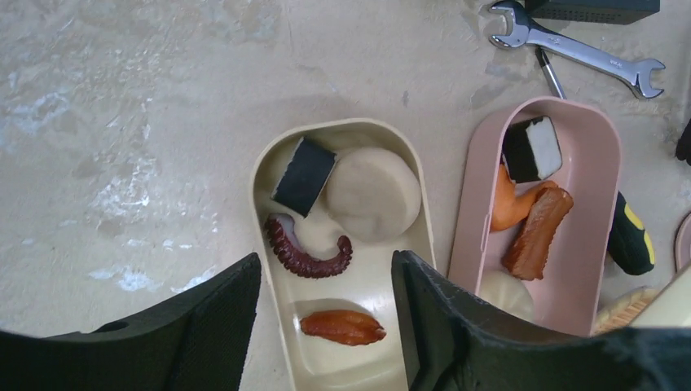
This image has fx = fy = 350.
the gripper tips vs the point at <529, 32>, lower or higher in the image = lower
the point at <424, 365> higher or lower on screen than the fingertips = lower
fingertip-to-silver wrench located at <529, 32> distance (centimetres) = 23.6
